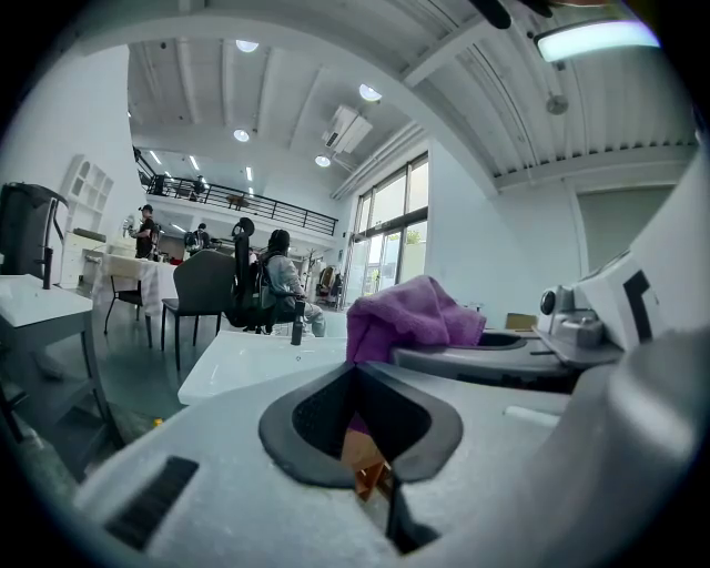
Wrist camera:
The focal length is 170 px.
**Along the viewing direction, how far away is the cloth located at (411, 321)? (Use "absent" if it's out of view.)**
Around 0.09 m.

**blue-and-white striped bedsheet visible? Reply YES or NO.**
NO.

